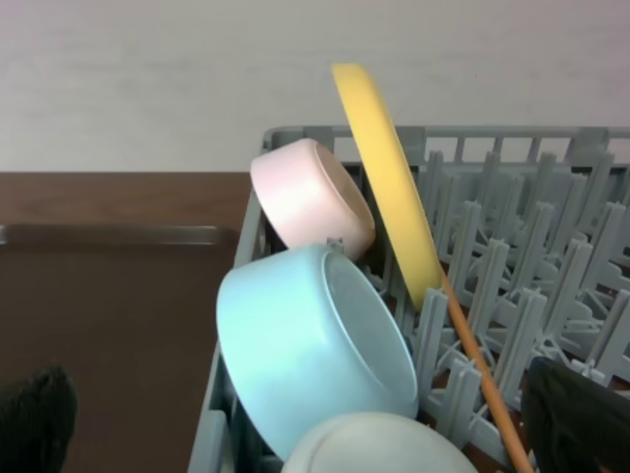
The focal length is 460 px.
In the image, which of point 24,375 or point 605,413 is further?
point 24,375

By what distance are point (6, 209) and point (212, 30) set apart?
1.059ft

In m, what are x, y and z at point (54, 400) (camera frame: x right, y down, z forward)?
(-0.050, 0.032, 0.085)

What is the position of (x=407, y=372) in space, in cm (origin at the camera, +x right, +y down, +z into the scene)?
(4.7, 6.9, 23.4)

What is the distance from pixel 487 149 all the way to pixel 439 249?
0.156 meters

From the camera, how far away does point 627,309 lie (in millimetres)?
255

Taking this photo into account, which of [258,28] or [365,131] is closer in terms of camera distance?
[365,131]

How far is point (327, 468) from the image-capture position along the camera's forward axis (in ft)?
0.426

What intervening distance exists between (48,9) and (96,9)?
5.7 centimetres

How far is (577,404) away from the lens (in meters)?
0.078

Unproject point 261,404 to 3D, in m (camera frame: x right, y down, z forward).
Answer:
(-0.021, 0.067, 0.180)

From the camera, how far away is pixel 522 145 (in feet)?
1.695

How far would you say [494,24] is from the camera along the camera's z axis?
536 mm

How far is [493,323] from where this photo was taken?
13.84 inches

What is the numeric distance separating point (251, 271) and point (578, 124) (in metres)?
0.552

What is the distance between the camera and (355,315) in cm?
21.6

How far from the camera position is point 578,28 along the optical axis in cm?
54.2

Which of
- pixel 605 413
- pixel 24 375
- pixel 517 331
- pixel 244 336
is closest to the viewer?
pixel 605 413

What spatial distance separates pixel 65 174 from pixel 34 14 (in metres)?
0.199

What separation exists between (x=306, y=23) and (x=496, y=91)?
0.814 feet

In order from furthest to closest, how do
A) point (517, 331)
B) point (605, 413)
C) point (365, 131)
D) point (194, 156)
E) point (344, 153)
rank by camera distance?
point (194, 156)
point (344, 153)
point (517, 331)
point (365, 131)
point (605, 413)

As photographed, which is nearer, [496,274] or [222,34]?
[496,274]

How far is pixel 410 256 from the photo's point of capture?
25.7 centimetres
